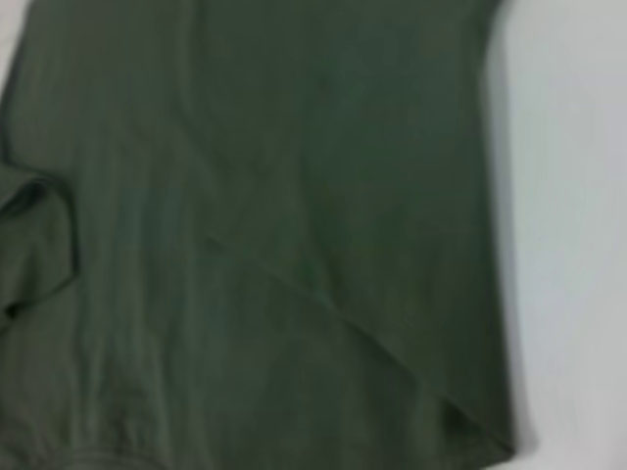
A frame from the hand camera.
* **the surface at column 398, row 84 vs the surface at column 465, row 388 nearer camera:** the surface at column 465, row 388
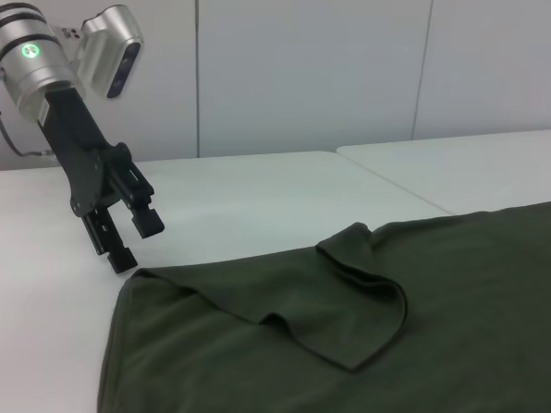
* **the surface at column 439, row 309 vs the surface at column 143, row 85 nearer camera:** the surface at column 439, row 309
